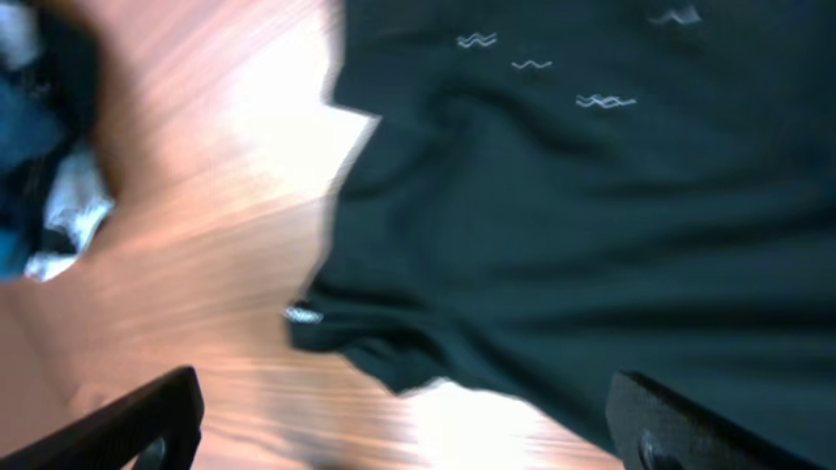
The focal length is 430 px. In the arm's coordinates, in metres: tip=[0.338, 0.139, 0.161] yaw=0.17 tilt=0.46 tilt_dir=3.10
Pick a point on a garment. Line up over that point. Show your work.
Garment: at (584, 213)
Spot straight below the gripper: (546, 205)
Error right in the picture ≈ 0.021 m
Error up in the picture ≈ -0.003 m
Picture right, in the arm's axes = (cos(yaw), sin(yaw)) = (cos(0.17), sin(0.17)) = (0.986, 0.169)
Picture up, in the arm's axes = (-sin(yaw), cos(yaw)) = (-0.169, 0.986)
Move = error right · picture right + error up · picture up = 0.021 · (0.986, 0.169) + (-0.003) · (-0.169, 0.986) = (0.021, 0.001) m
Goal = tip + move = (0.338, 0.139) + (0.021, 0.001) = (0.359, 0.140) m
Length of the move = √(0.021² + 0.001²) = 0.021 m
Lined up before the move (within 0.02 m)? 0.021 ≥ 0.02, so no
